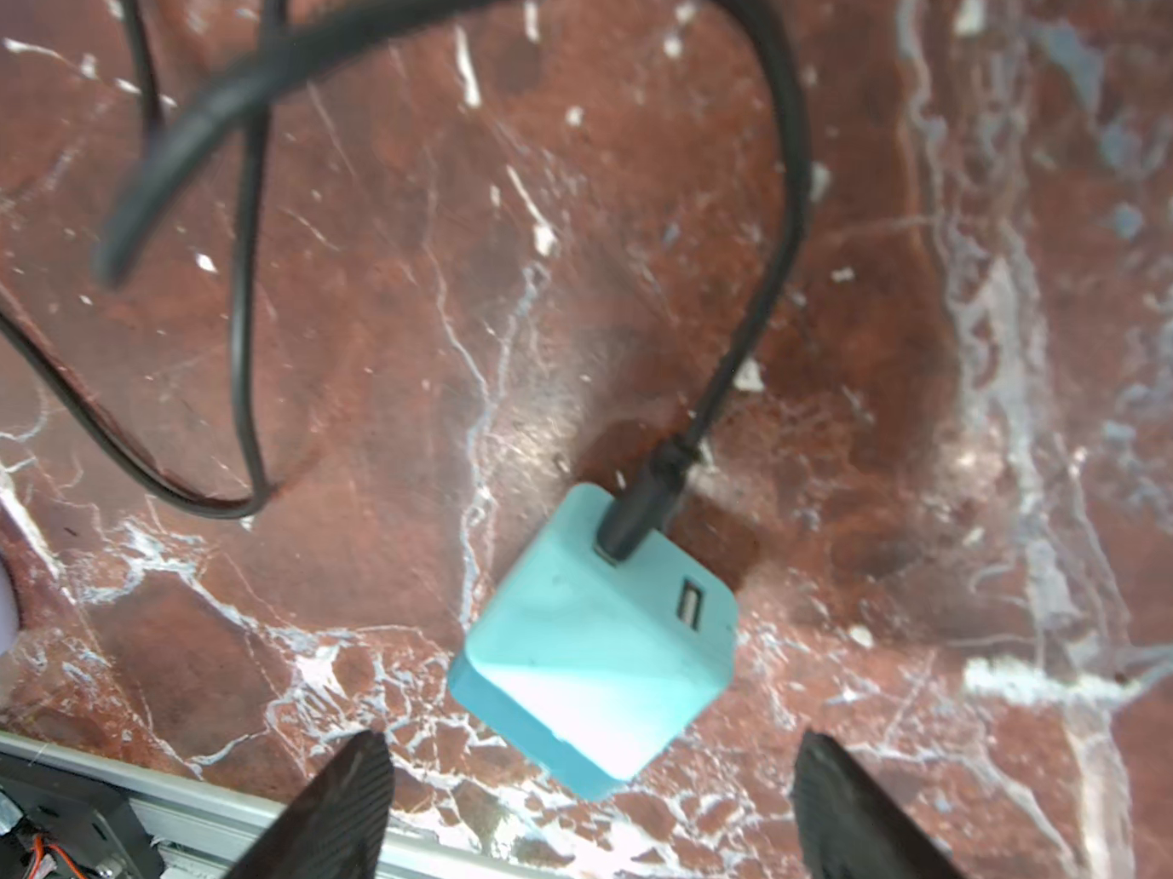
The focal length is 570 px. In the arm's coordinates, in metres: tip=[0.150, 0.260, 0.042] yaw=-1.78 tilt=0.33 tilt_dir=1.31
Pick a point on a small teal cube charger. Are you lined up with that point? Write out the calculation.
Small teal cube charger: at (592, 664)
Going straight down, the gripper lands at: (599, 732)
Error right in the picture ≈ -0.002 m
Error up in the picture ≈ 0.012 m
Picture right, in the arm's axes = (cos(yaw), sin(yaw)) = (cos(-1.78), sin(-1.78)) = (-0.208, -0.978)
Picture up, in the arm's axes = (-sin(yaw), cos(yaw)) = (0.978, -0.208)
Move = error right · picture right + error up · picture up = -0.002 · (-0.208, -0.978) + 0.012 · (0.978, -0.208) = (0.012, -0.001) m
Target = tip + move = (0.150, 0.260) + (0.012, -0.001) = (0.162, 0.259) m
Length of the move = √(0.012² + (-0.001)²) = 0.012 m
Lined up (within 0.02 m)? 0.012 < 0.02, so yes
